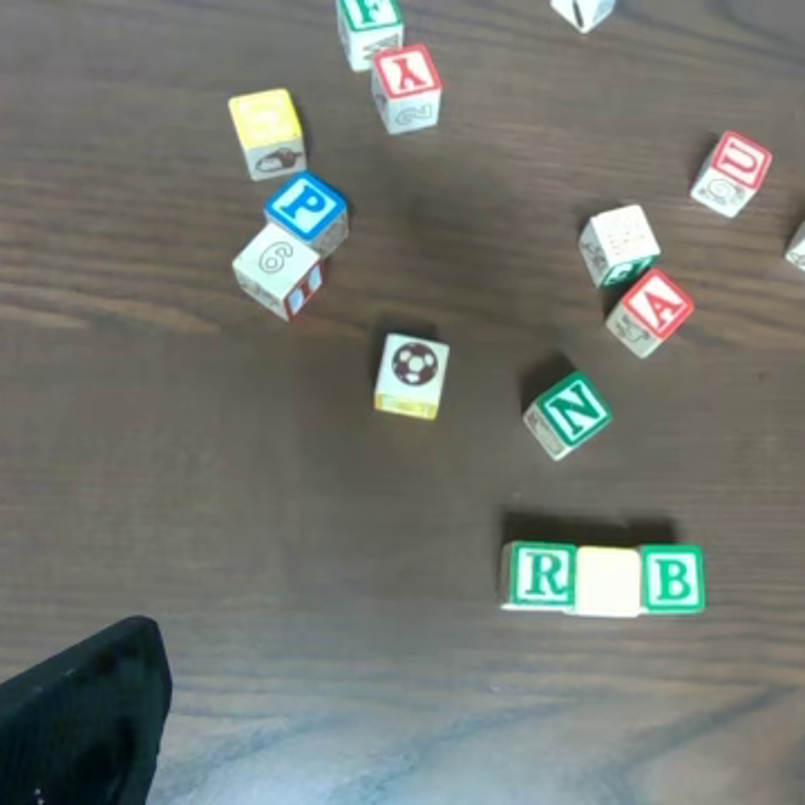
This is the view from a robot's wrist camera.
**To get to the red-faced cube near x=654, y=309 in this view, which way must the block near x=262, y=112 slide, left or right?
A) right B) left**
A

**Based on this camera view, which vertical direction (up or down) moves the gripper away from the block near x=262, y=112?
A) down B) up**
A

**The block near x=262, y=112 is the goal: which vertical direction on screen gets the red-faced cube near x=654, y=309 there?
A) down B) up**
B

